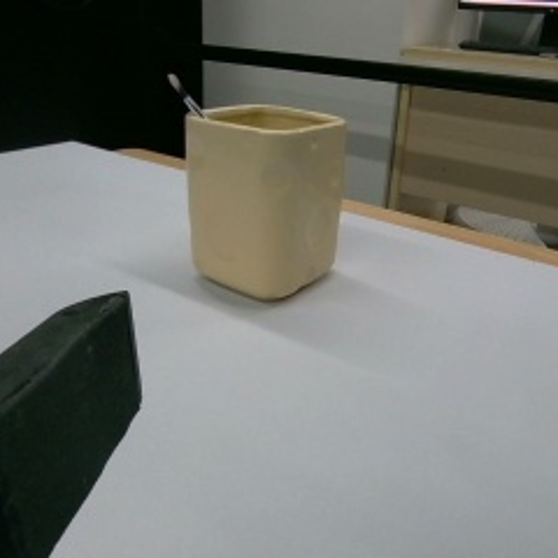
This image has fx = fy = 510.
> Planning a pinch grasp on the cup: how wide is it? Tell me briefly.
Somewhere near 3.8 inches.
